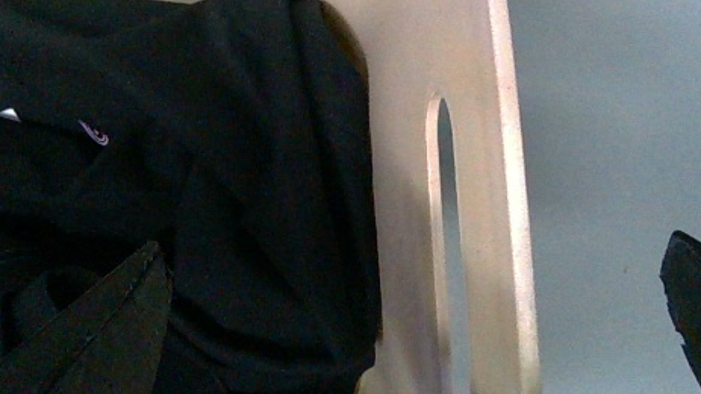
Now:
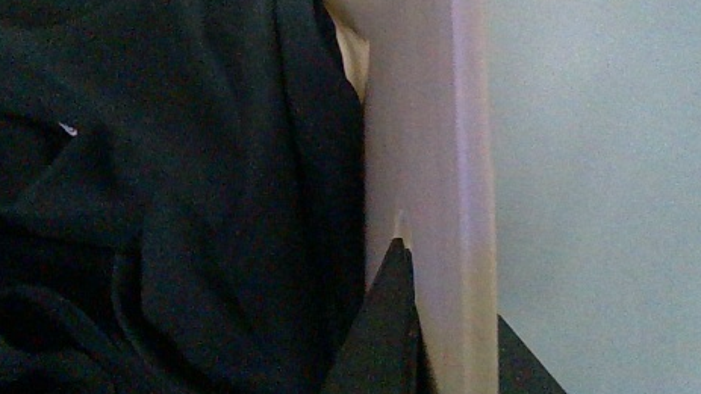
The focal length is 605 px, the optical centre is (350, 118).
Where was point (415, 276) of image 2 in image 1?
on the gripper
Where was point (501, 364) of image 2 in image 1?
on the gripper
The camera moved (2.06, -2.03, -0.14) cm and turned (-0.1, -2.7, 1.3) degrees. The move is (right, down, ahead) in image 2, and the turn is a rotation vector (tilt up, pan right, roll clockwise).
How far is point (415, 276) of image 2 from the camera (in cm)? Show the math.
Same point in image 1: it moves with the camera, so can't triangulate
Estimated depth ≈ 8.7 cm
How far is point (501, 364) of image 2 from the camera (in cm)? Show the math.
Same point in image 1: it moves with the camera, so can't triangulate
Estimated depth ≈ 6.9 cm
